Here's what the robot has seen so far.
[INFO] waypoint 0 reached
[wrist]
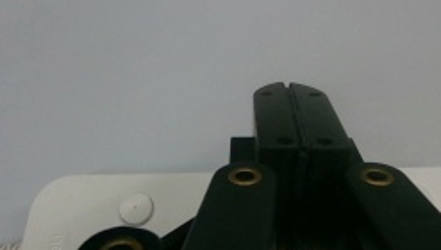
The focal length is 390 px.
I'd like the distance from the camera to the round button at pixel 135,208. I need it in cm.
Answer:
17.3
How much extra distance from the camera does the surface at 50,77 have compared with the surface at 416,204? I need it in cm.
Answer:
18.5
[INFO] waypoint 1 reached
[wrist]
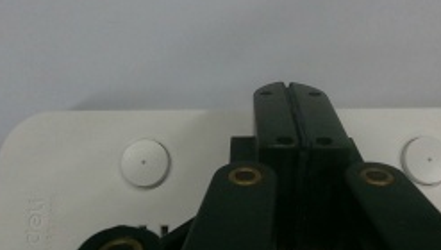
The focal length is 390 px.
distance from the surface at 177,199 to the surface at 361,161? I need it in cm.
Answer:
5.8
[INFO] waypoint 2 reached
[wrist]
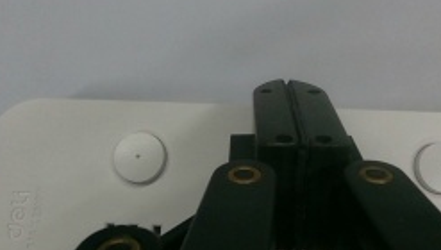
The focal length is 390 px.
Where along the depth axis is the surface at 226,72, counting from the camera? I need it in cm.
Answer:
15.0
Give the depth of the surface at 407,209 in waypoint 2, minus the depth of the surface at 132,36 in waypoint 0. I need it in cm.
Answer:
-20.2
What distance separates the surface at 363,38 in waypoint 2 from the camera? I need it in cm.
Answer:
14.8
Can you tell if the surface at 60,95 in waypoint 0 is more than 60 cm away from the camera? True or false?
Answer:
False
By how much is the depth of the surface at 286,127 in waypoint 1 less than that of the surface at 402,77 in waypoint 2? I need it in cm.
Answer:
5.4
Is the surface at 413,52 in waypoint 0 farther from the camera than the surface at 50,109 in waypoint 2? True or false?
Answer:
True
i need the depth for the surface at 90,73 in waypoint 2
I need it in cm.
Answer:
15.5
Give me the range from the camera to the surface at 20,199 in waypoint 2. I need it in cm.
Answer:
11.2
